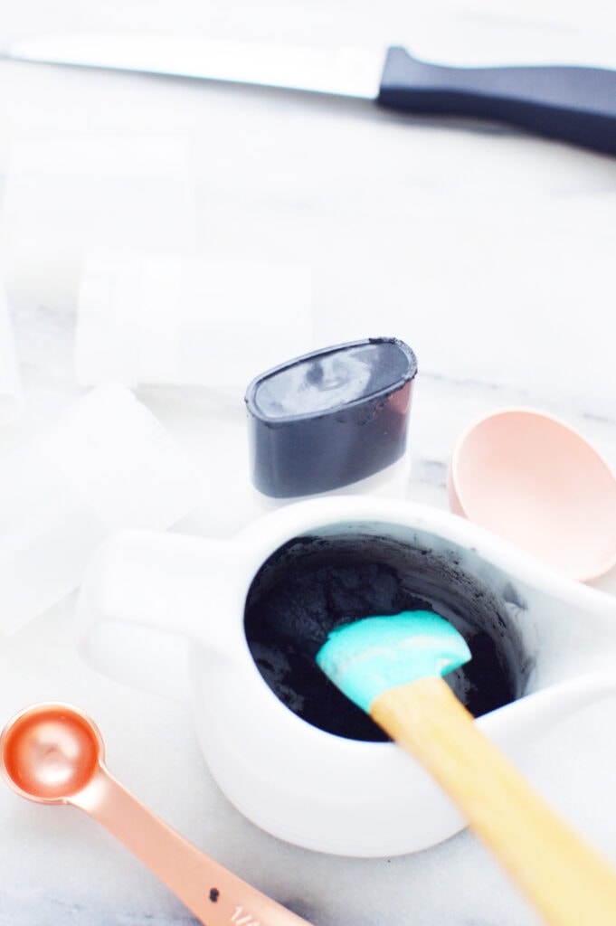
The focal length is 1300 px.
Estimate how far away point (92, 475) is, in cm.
33.8
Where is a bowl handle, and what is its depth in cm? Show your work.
Location: (161, 607)
Edge pixels: (78, 646), (248, 562)
Size in pixels = sqrt((248 - 78)^2 + (646 - 562)^2) = 190 px
Physical size ≈ 3.6 cm
Depth = focal length * physical size / size in pixels = 1300 * 3.6 / 190 = 24.6 cm
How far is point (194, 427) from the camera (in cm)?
36.0
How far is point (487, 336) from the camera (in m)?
0.377
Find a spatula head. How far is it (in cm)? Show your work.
Location: (389, 654)
Edge pixels: (320, 666), (463, 639)
Size in pixels = sqrt((463 - 320)^2 + (666 - 639)^2) = 146 px
Physical size ≈ 3.0 cm
Depth = focal length * physical size / size in pixels = 1300 * 3.0 / 146 = 26.7 cm
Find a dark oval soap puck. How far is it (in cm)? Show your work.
Location: (330, 418)
Edge pixels: (252, 471), (415, 358)
Size in pixels = sqrt((415 - 252)^2 + (471 - 358)^2) = 198 px
Physical size ≈ 4.5 cm
Depth = focal length * physical size / size in pixels = 1300 * 4.5 / 198 = 29.5 cm
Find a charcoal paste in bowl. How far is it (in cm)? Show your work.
Location: (364, 591)
Edge pixels: (244, 611), (516, 637)
Size in pixels = sqrt((516 - 244)^2 + (637 - 611)^2) = 273 px
Physical size ≈ 6.1 cm
Depth = focal length * physical size / size in pixels = 1300 * 6.1 / 273 = 29.0 cm
